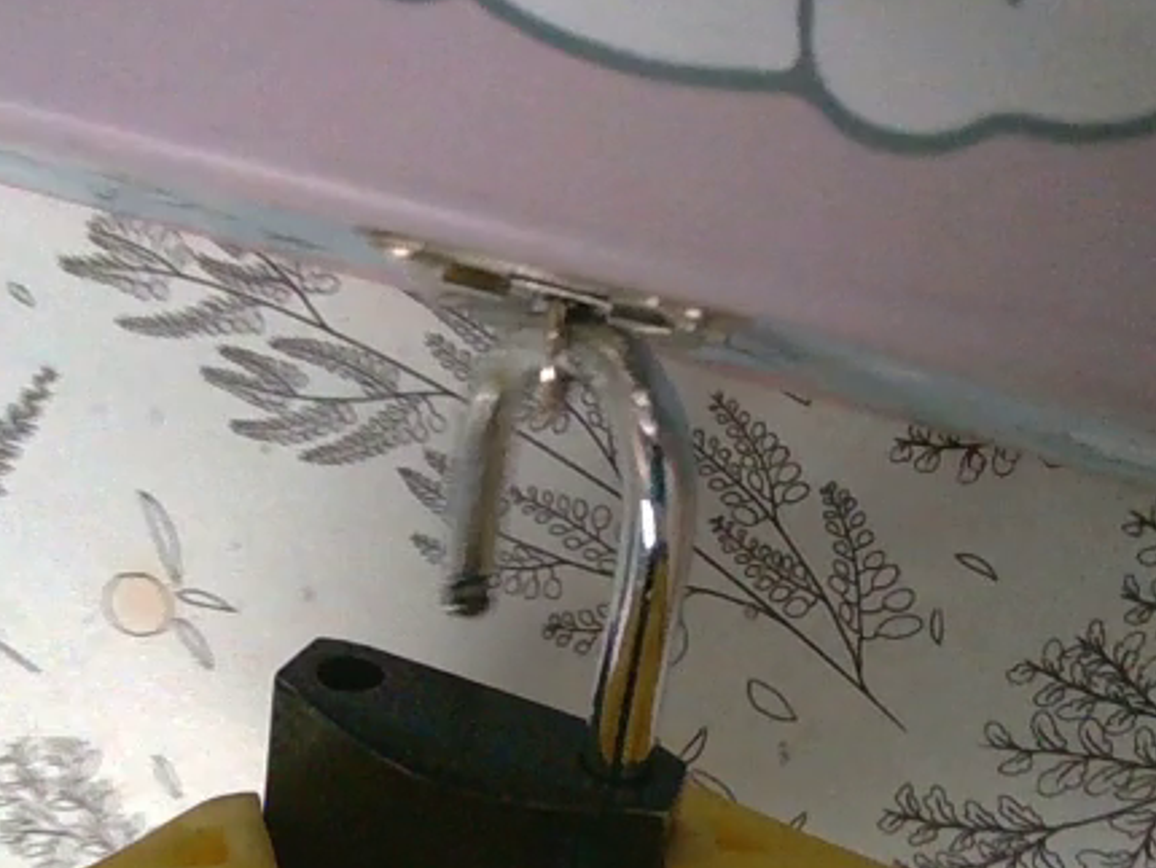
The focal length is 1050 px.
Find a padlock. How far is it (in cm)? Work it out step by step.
Pixel: (469, 834)
Edges: (274, 687), (654, 719)
Size in pixels = sqrt((654 - 274)**2 + (719 - 687)**2) = 381 px
Physical size ~ 3.0 cm
Depth = focal length * physical size / size in pixels = 1050 * 3.0 / 381 = 8.3 cm
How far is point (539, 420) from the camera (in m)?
0.121
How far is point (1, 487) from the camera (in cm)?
13.0
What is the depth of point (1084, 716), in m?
0.115
